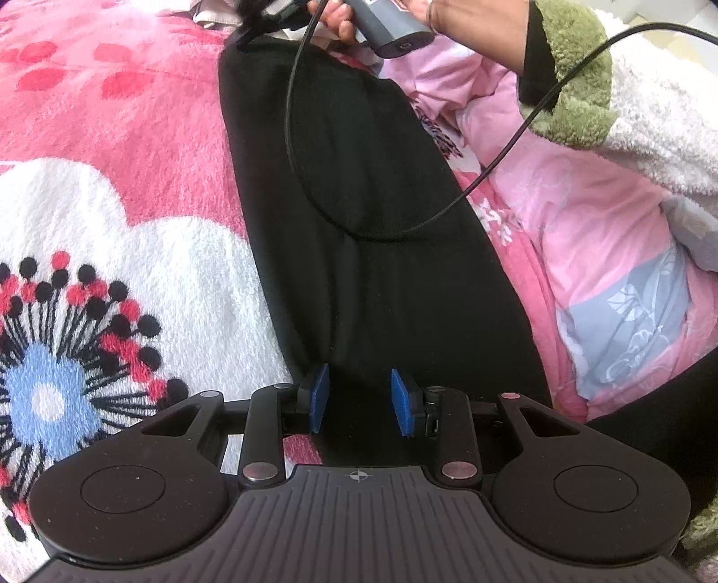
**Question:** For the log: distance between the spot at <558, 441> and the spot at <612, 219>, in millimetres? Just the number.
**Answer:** 359

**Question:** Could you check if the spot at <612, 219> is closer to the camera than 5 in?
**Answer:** Nope.

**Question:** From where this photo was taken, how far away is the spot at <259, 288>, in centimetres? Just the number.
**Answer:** 16.0

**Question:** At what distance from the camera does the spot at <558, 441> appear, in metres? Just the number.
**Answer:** 0.063

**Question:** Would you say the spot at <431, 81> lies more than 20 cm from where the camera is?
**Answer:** Yep.

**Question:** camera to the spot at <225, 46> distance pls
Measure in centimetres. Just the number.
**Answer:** 25.5

